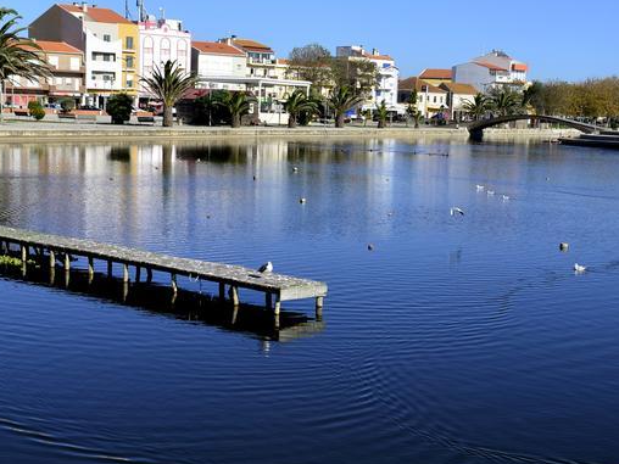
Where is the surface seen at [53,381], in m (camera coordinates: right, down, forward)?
(-4.44, 2.59, 16.39)

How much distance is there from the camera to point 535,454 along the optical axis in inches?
562

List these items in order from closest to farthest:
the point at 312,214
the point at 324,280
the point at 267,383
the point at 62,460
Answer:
1. the point at 62,460
2. the point at 267,383
3. the point at 324,280
4. the point at 312,214

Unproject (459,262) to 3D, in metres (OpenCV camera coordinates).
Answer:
(4.69, 0.95, 29.77)

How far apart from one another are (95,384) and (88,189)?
29.9m

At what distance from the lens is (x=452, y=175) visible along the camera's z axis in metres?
66.4

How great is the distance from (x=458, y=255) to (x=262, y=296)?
32.2 ft

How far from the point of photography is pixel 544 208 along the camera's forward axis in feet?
156

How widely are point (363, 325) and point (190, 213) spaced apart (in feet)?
58.9

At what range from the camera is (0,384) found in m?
16.1

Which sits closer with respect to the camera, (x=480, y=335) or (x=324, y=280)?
(x=480, y=335)

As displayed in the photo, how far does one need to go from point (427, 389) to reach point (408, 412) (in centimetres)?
124

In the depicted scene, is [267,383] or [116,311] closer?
[267,383]

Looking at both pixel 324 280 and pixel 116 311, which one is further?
pixel 324 280

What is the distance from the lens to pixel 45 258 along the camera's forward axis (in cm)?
2566

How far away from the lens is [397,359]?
1858cm

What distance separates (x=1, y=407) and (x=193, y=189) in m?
32.8

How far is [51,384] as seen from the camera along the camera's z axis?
53.4 feet

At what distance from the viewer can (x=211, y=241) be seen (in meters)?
30.8

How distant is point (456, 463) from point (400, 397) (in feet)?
8.82

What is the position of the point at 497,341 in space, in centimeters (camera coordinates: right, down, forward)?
(404, 235, 2049)

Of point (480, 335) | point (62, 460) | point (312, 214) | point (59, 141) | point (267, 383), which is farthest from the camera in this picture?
point (59, 141)

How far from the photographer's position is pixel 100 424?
14.6 meters
